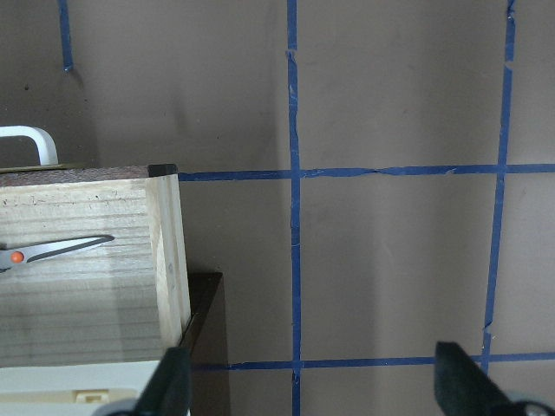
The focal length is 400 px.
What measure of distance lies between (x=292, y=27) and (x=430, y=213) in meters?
0.261

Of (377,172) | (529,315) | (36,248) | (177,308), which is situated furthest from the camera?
(529,315)

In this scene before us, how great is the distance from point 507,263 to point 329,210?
0.227 meters

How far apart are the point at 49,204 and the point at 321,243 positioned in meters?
0.283

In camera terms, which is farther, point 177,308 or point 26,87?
point 26,87

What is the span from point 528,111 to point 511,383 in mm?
341

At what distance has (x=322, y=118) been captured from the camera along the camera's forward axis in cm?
45.1

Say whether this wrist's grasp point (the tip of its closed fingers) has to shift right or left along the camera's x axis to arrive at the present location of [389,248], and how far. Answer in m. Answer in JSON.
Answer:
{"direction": "right", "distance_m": 0.120}

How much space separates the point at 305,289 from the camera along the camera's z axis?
48.7 cm

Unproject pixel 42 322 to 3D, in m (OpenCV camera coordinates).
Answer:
(-0.210, 0.102, 0.357)

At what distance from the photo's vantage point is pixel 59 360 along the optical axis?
362 mm

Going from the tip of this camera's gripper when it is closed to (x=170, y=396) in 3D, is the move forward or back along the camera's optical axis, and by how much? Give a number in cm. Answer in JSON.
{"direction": "back", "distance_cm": 4.0}

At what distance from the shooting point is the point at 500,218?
47.5 cm

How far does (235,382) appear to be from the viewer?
50.9 centimetres

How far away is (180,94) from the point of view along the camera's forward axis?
0.444m

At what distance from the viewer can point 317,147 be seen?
0.457 metres

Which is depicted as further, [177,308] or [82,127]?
[82,127]

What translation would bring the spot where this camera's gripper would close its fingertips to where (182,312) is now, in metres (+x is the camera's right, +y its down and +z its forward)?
(-0.089, 0.025, 0.161)

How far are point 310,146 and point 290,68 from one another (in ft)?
0.288

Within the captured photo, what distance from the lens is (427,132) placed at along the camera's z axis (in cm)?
45.5

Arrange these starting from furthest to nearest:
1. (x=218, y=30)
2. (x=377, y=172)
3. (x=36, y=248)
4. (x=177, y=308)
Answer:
(x=377, y=172), (x=218, y=30), (x=36, y=248), (x=177, y=308)

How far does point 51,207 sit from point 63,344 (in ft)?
0.406

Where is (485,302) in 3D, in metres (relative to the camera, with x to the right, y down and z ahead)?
(0.253, 0.117, 0.494)

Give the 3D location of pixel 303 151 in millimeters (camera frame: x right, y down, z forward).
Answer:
(27, -65, 457)

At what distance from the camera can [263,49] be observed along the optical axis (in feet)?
1.432

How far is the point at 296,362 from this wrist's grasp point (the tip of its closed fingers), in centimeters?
37.1
